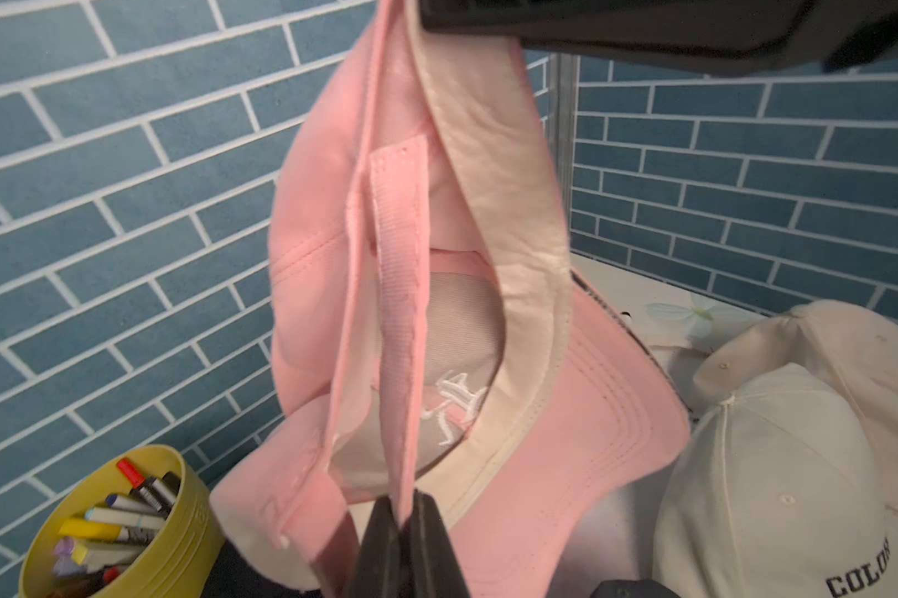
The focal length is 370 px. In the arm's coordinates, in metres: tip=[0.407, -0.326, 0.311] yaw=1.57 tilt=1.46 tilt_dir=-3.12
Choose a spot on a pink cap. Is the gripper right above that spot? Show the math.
Pink cap: at (463, 378)
Going straight down, the gripper lands at: (402, 501)
Gap right in the image ≈ 0.021 m
Gap up in the image ≈ 0.056 m
Image right, in the arm's axes = (cos(yaw), sin(yaw)) = (cos(1.57), sin(1.57)) = (0.001, 1.000)
Image up, in the arm's axes = (-sin(yaw), cos(yaw)) = (-1.000, 0.001)
Move = gap right × image right + gap up × image up = 0.021 × (0.001, 1.000) + 0.056 × (-1.000, 0.001) = (-0.056, 0.021) m
Target = tip + move = (0.407, -0.326) + (-0.056, 0.021) = (0.351, -0.305) m
Length of the move = √((-0.056)² + 0.021²) = 0.060 m
Lined up (within 0.02 m)? 0.060 ≥ 0.02, so no
